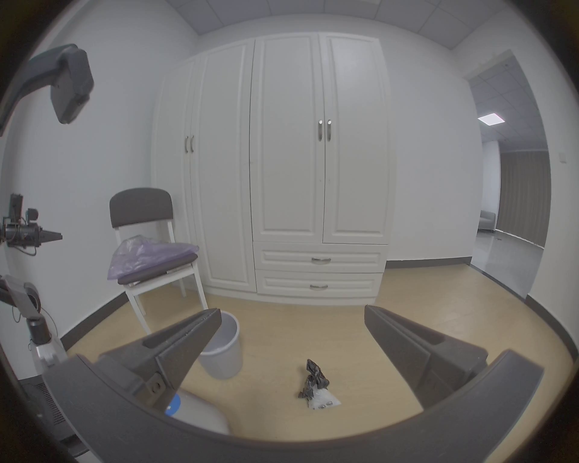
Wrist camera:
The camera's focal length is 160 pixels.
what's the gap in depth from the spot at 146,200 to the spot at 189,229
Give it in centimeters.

21.8 centimetres.

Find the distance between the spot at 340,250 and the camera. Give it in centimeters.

85.4 centimetres.

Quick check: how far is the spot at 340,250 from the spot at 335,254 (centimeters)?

3.4 centimetres.

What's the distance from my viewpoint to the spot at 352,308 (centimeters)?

92.9 centimetres.

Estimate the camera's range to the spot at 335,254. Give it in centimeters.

86.2 centimetres.

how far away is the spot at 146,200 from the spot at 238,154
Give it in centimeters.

61.8 centimetres.

